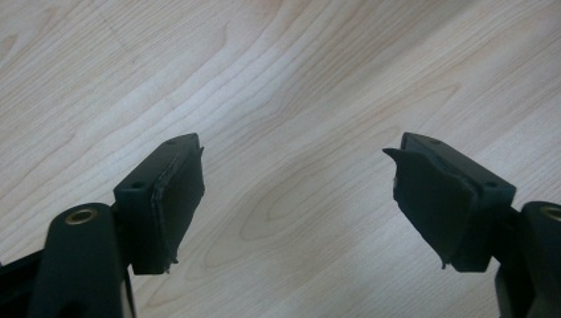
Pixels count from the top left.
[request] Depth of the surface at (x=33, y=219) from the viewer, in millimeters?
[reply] 200 mm.
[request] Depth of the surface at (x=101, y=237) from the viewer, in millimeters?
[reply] 63 mm.
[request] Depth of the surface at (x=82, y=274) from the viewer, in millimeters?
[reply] 54 mm.
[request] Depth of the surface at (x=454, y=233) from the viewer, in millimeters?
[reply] 77 mm.
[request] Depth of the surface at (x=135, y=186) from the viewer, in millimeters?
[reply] 74 mm.
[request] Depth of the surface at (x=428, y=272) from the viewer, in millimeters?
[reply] 178 mm.
